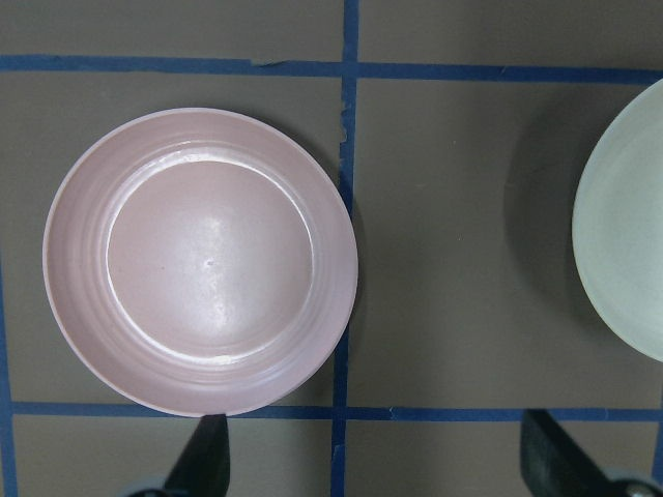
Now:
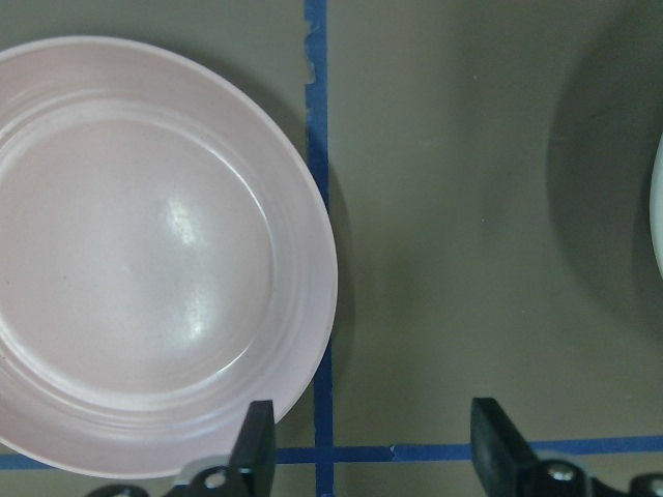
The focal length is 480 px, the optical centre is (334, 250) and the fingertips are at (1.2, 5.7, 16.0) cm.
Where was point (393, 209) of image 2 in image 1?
[396, 230]
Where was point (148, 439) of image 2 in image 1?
[213, 390]
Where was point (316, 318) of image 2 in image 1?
[340, 304]
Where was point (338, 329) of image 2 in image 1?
[355, 315]
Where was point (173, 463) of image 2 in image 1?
[231, 407]
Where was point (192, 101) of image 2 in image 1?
[264, 151]
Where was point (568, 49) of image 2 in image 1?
[518, 124]
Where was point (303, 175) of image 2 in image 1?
[337, 202]
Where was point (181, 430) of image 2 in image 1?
[237, 384]
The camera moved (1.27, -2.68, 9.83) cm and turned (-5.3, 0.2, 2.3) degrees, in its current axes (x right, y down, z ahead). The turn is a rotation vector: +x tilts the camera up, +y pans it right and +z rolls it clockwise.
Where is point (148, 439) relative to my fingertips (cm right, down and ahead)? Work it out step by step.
In image 1: (213, 390)
Lens distortion: small
With the camera's turn undone = (213, 390) rotated by (5.3, -0.2, -2.3) degrees = (219, 348)
Parallax in y = 348 - 439 = -91 px
Pixels from centre = 348 - 250 = 98 px
Depth = (focal length × move down - pixels from centre × move ahead) / parallax = (480 × (-2.68) - 98 × 9.83) / (-91) = (-1286.4 - 963.34) / (-91) = -2249.74 / (-91) = 24.7 cm
Right of the camera = (x - centre x) × depth / focal length = (148 - 334) × 24.7 / 480 = -9.6 cm
Down from the camera = (y - centre y) × depth / focal length = (439 - 250) × 24.7 / 480 = 9.7 cm
From the fingertips = (right, down, depth) - fingertips = (-9.6, 9.7, 24.7) - (1.2, 5.7, 16.0) = (-10.8, 4.0, 8.7) cm
Between the fingers? no
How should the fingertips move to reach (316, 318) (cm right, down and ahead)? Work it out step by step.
In image 1: (340, 304)
Lens distortion: small
With the camera's turn undone = (340, 304) rotated by (5.3, -0.2, -2.3) degrees = (340, 259)
Parallax in y = 259 - 318 = -59 px
Pixels from centre = 259 - 250 = 9 px
Depth = (focal length × move down - pixels from centre × move ahead) / parallax = (480 × (-2.68) - 9 × 9.83) / (-59) = (-1286.4 - 88.47) / (-59) = -1374.87 / (-59) = 23.3 cm
Right of the camera = (x - centre x) × depth / focal length = (316 - 334) × 23.3 / 480 = -0.9 cm
Down from the camera = (y - centre y) × depth / focal length = (318 - 250) × 23.3 / 480 = 3.3 cm
From the fingertips = (right, down, depth) - fingertips = (-0.9, 3.3, 23.3) - (1.2, 5.7, 16.0) = (-2.1, -2.4, 7.3) cm
Between the fingers? no
